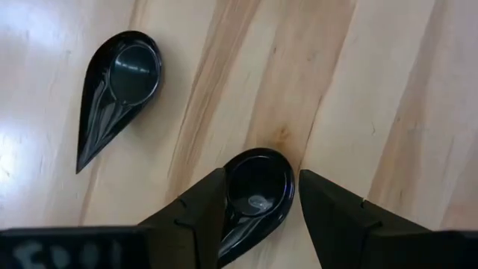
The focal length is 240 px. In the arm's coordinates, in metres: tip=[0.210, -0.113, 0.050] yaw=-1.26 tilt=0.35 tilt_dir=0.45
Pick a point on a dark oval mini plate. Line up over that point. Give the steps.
Dark oval mini plate: pixel (259, 172)
Going straight down, the gripper lands at: (261, 167)
Error right in the picture ≈ -0.001 m
Error up in the picture ≈ -0.004 m
Picture right, in the arm's axes = (cos(yaw), sin(yaw)) = (cos(-1.26), sin(-1.26)) = (0.306, -0.952)
Picture up, in the arm's axes = (-sin(yaw), cos(yaw)) = (0.952, 0.306)
Move = error right * picture right + error up * picture up = -0.001 * (0.306, -0.952) + (-0.004) * (0.952, 0.306) = (-0.004, 0.000) m
Target = tip + move = (0.210, -0.113) + (-0.004, 0.000) = (0.206, -0.113) m
Length of the move = sqrt((-0.004)^2 + 0.000^2) = 0.004 m
Lined up before moving (within 0.02 m)? 0.004 < 0.02, so yes
